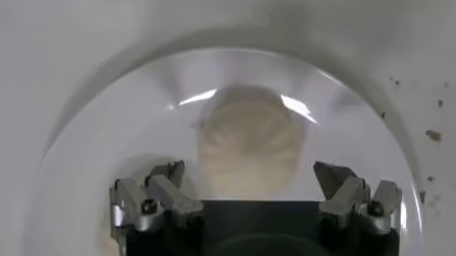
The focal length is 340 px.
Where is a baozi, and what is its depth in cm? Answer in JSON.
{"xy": [248, 146], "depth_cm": 28.2}
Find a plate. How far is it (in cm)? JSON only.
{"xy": [106, 155], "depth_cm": 27.0}
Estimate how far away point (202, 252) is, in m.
0.13
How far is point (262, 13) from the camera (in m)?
0.29
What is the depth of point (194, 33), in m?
0.29
